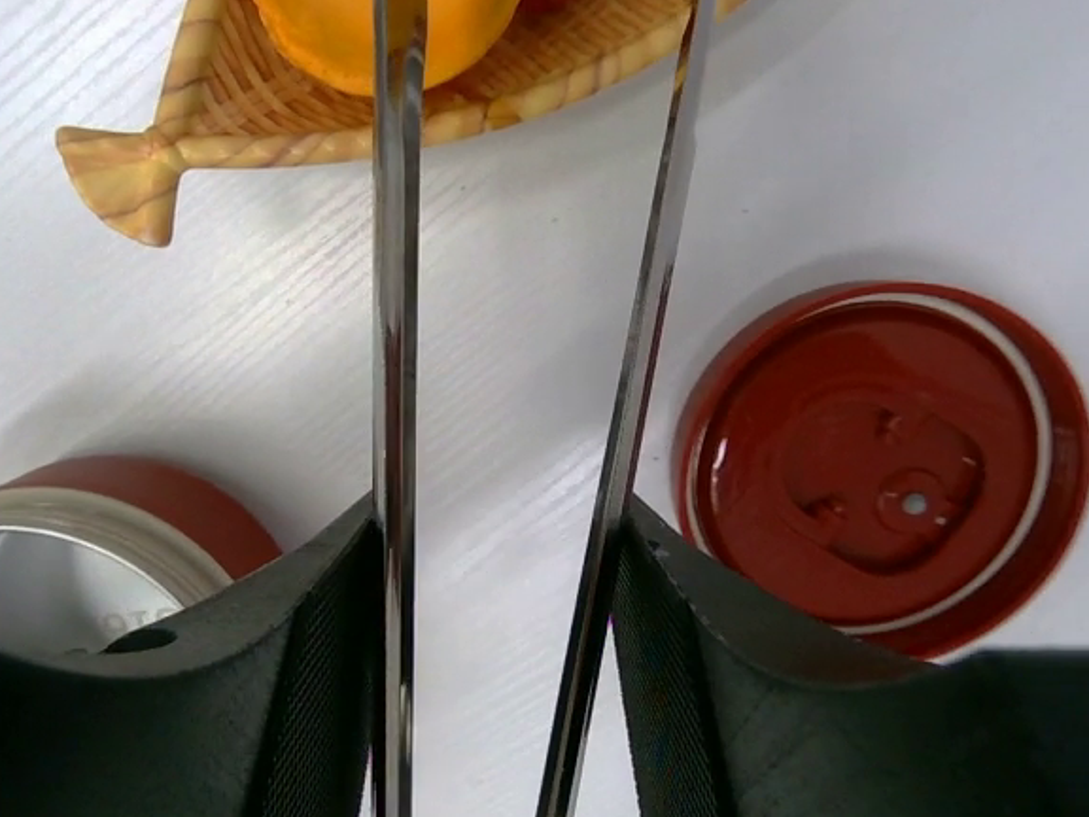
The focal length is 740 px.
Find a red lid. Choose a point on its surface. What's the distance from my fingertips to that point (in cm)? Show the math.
Where the fingertips would meet: pixel (497, 496), depth ≈ 14.9 cm
Red lid: pixel (887, 447), depth ≈ 21.9 cm
Forward = object depth − fingertip depth = 21.9 − 14.9 = 7.0 cm
Right of the fingertips ≈ 11.4 cm
Down from the fingertips ≈ -0.5 cm
Distance = √(forward² + right² + down²) = √(7.0² + 11.4² + (-0.5)²) = 13.4 cm
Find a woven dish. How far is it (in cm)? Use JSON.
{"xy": [237, 106], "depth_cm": 16.7}
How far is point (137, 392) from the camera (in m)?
0.227
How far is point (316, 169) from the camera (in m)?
0.209
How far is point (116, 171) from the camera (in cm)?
15.8
